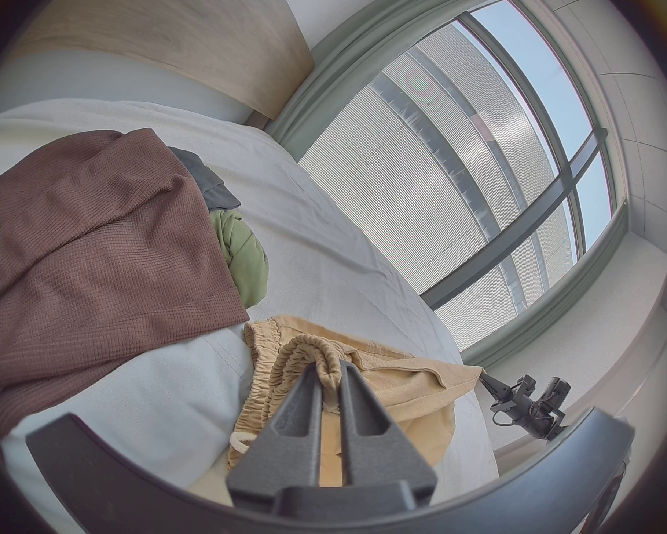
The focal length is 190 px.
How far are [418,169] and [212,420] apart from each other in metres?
1.29

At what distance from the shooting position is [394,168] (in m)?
1.02

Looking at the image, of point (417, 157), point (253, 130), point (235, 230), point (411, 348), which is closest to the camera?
point (235, 230)

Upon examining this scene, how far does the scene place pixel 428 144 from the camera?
93.8cm

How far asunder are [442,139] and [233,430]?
1404 mm

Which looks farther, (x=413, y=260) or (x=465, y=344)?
(x=465, y=344)

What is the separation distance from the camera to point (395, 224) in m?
1.17

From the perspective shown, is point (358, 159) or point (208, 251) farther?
point (358, 159)

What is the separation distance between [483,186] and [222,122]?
1.47 m

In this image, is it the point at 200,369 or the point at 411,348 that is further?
the point at 411,348

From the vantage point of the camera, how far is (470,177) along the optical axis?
0.99 meters

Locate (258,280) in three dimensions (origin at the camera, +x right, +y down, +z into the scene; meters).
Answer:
(-0.081, 0.014, 0.198)

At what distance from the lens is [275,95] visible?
682 mm

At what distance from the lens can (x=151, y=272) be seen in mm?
107

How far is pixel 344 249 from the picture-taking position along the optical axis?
0.60 metres

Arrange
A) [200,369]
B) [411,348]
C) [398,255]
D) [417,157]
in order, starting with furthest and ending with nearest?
[398,255]
[417,157]
[411,348]
[200,369]

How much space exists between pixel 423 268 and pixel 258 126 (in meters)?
1.38

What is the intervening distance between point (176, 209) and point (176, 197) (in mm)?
12

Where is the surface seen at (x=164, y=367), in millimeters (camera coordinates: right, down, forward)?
(-108, 66, 87)

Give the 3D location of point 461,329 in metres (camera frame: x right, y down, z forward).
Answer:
(1.096, 0.529, 1.407)

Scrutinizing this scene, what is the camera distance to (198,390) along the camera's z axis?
0.10m

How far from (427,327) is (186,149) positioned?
1.07 metres

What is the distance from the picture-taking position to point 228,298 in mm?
159
